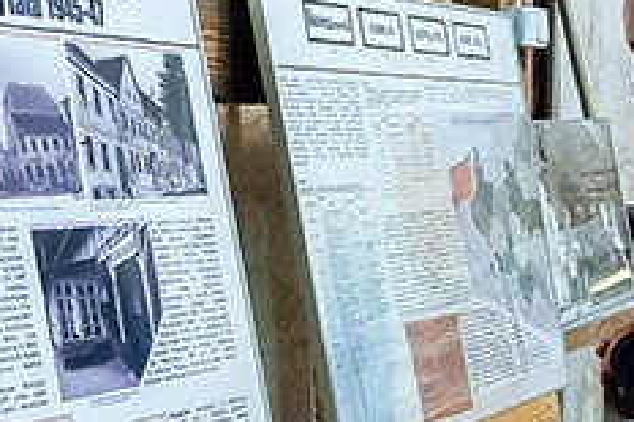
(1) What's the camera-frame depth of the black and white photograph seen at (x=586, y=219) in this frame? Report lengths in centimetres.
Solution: 307cm
